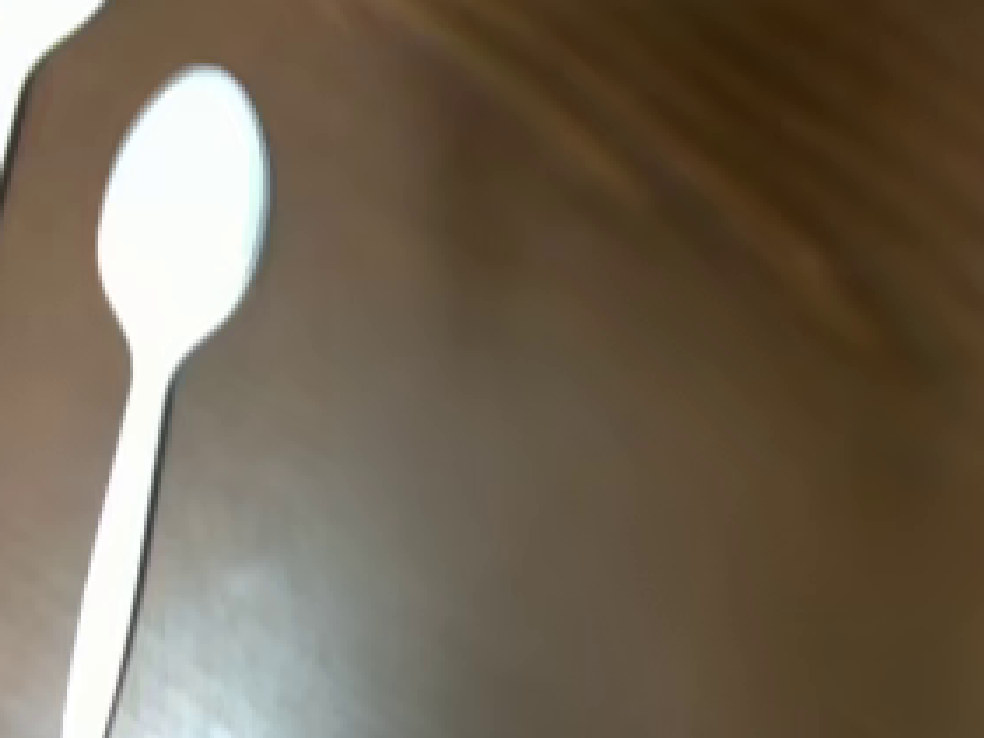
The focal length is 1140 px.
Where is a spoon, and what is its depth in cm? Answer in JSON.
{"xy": [187, 183], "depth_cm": 26.4}
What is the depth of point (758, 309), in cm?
25.5
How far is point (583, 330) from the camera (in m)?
0.260
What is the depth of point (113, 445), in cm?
27.3
